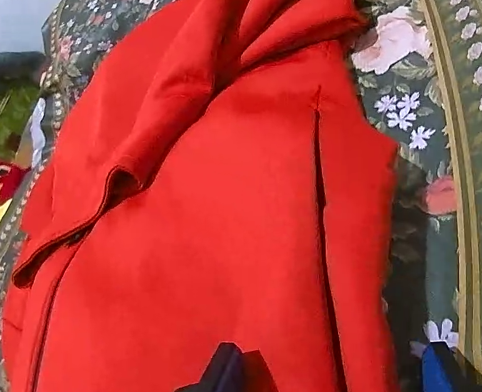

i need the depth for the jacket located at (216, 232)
15.7 centimeters.
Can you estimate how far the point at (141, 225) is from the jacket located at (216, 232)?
5.5 centimeters.
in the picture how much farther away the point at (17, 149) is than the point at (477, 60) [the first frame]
111.6 centimeters.
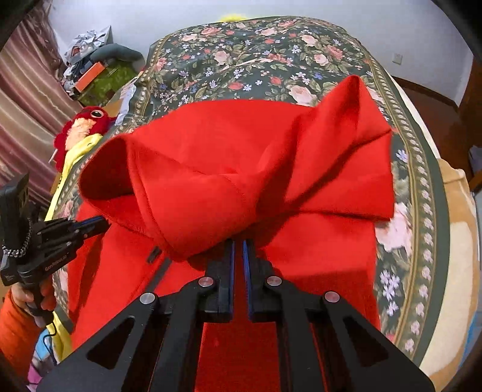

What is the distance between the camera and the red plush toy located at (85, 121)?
47.1 centimeters.
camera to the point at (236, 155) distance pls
19.3 centimeters.
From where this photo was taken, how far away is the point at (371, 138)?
15.7 centimeters.
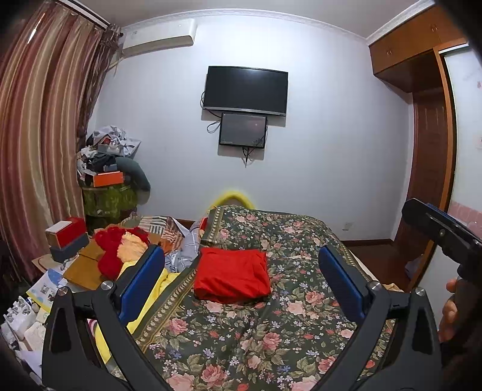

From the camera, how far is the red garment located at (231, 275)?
53.3 centimeters.
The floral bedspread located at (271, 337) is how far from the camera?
32.2 centimeters.
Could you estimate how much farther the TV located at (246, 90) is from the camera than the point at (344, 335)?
108.7 centimeters.
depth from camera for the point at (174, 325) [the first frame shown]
14.5 centimeters.
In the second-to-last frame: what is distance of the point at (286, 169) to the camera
15.0 centimeters.
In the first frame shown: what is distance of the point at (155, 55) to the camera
30.1 centimeters.
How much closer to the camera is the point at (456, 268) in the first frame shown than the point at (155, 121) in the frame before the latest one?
16.5 centimeters.
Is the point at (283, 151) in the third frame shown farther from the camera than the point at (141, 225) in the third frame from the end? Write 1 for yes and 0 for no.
1
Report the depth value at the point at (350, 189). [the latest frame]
167.4 centimeters.
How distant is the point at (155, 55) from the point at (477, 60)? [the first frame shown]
24.2 centimeters.
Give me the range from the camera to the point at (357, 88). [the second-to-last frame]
14.4 centimeters.
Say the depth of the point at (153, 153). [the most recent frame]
158.5 centimeters.
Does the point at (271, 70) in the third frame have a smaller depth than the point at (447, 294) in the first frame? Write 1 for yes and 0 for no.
0
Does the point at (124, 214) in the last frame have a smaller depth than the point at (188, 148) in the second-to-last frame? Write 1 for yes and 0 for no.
0
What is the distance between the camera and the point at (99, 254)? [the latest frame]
55.5 centimeters.
